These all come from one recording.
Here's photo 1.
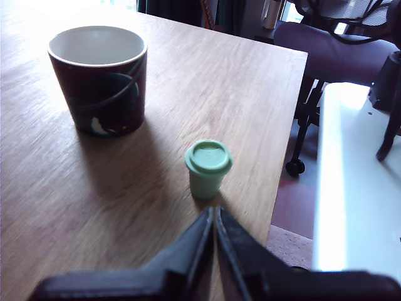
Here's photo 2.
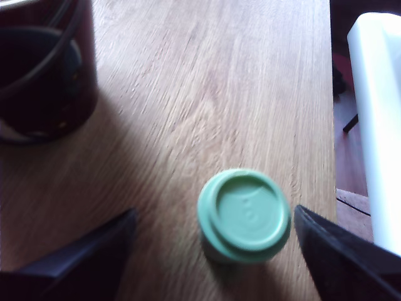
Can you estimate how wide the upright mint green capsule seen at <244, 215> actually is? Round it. 4cm
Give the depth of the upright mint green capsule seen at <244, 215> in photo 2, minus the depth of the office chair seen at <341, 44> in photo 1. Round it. -111cm
